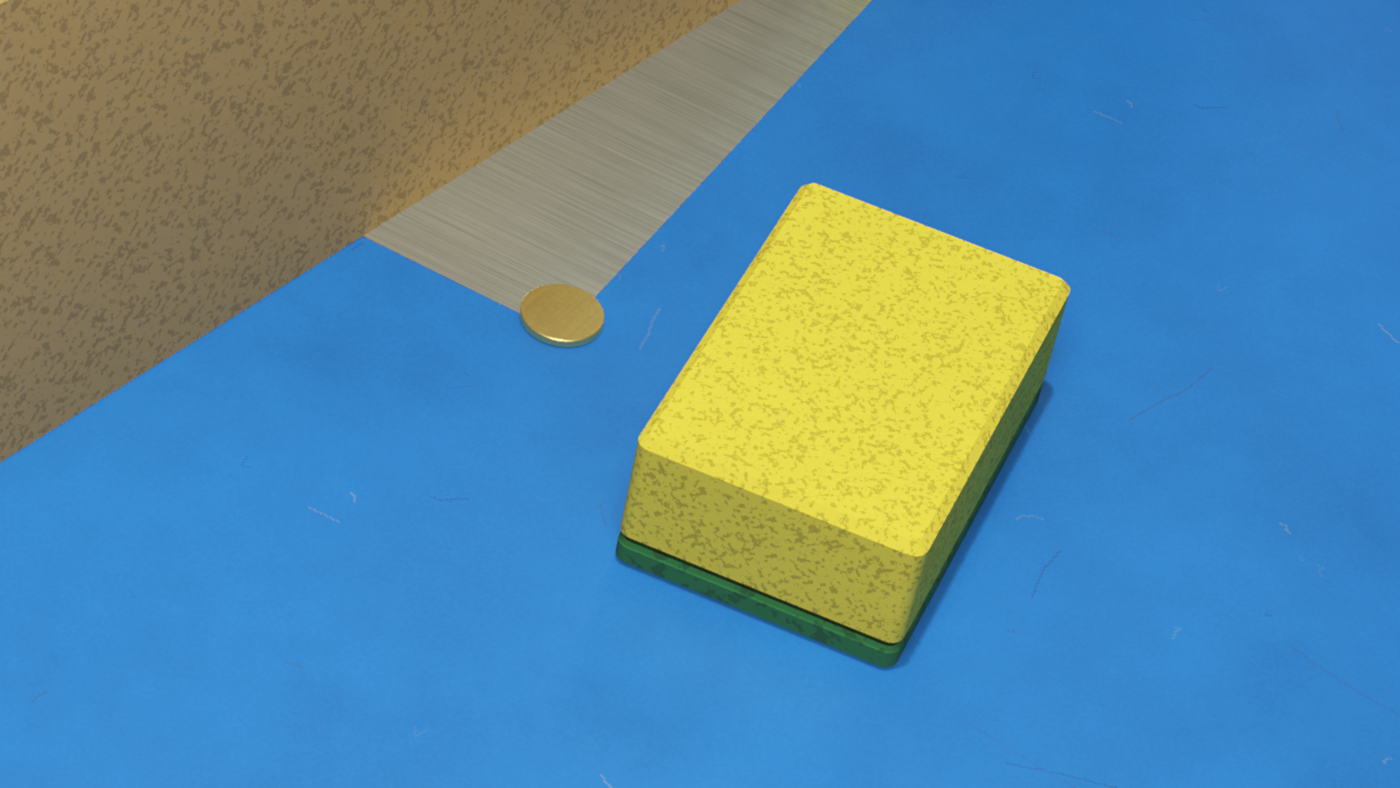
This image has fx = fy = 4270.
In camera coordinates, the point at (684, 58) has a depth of 983 mm.
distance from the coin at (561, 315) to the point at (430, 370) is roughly 33 mm
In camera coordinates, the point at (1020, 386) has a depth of 873 mm.
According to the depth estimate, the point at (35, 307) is 831 mm from the camera.
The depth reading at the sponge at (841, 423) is 849 mm.
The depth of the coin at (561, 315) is 908 mm.
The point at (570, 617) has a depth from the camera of 846 mm.
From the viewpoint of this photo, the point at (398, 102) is 900 mm away.
